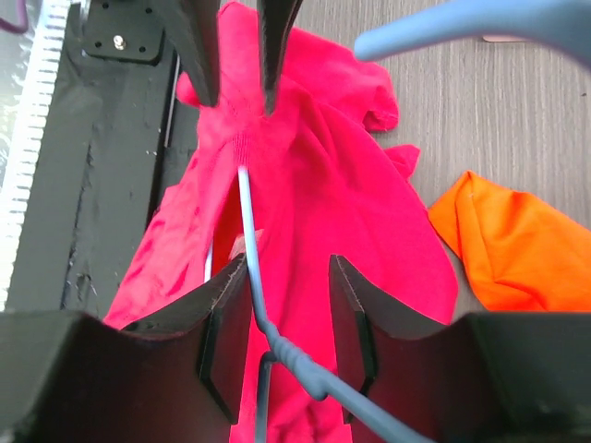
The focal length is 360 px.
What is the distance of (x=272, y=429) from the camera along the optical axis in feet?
0.837

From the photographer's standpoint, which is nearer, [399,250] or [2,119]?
[399,250]

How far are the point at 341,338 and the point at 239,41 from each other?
0.611 feet

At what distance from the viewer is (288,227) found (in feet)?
0.923

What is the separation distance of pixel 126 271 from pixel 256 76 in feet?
0.670

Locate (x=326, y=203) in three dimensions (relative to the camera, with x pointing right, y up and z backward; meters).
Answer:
(0.023, 0.014, -0.286)

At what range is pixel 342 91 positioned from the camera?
309mm

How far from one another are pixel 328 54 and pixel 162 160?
0.178m

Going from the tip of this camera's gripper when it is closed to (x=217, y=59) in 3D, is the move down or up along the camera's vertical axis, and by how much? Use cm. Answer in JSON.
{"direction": "up", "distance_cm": 7.7}

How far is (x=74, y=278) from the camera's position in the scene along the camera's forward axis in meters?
0.305

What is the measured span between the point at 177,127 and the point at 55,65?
0.409ft

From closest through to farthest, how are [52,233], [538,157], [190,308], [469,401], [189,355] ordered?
[469,401], [189,355], [190,308], [52,233], [538,157]

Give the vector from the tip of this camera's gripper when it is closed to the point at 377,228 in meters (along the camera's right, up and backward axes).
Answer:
(0.066, 0.012, -0.136)

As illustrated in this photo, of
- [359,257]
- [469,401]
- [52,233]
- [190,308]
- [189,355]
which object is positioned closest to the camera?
[469,401]

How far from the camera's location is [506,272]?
0.296 metres

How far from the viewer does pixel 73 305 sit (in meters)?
0.302

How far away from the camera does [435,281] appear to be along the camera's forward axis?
294 millimetres

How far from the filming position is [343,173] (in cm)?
29.2

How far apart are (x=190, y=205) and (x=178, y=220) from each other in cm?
1.6

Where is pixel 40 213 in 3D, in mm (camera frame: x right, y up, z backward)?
(-223, 6, -310)

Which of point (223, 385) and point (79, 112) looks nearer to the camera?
point (223, 385)

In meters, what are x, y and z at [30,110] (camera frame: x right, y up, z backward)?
(-0.241, 0.100, -0.324)

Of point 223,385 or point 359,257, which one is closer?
point 223,385

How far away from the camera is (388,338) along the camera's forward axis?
6.6 centimetres

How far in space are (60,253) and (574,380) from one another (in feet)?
1.171

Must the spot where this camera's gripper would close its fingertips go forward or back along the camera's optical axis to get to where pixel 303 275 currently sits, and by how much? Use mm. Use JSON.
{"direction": "forward", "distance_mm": 134}

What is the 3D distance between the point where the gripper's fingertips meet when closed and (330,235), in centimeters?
13.7
